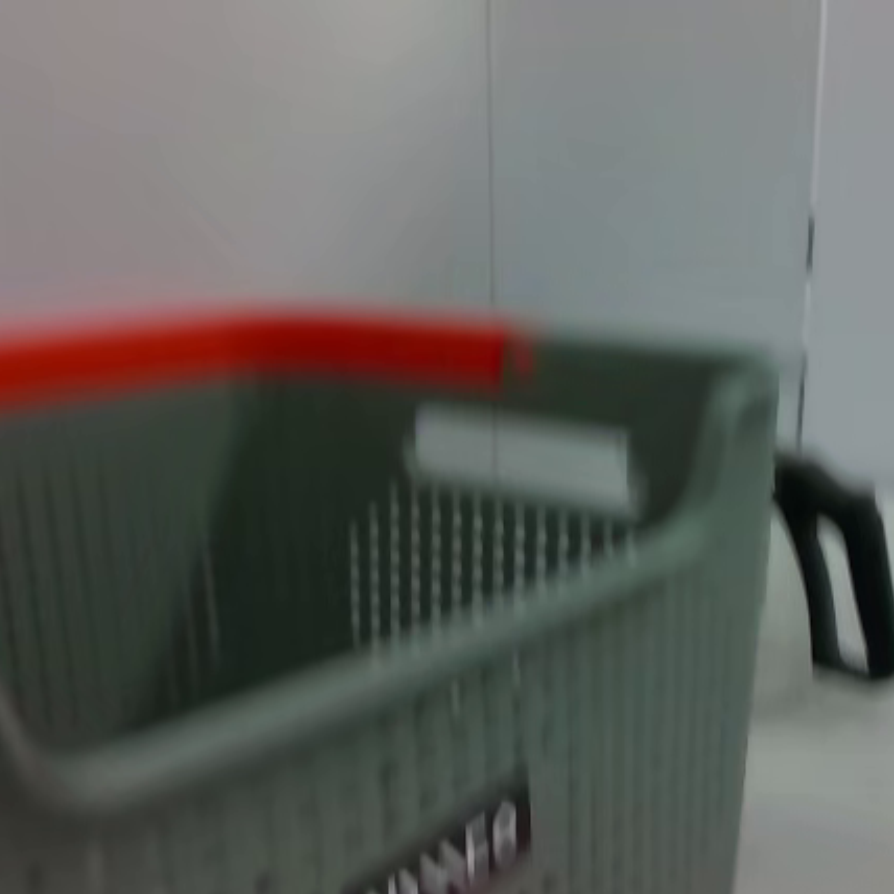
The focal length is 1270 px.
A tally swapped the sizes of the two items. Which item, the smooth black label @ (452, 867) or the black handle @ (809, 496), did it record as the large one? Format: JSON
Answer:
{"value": "the smooth black label"}
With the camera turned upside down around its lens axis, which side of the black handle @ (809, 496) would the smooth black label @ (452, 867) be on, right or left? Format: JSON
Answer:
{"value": "right"}
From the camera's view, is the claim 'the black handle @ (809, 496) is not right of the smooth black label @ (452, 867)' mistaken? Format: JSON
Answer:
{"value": "yes"}
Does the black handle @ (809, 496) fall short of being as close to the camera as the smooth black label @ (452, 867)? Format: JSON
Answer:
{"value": "yes"}
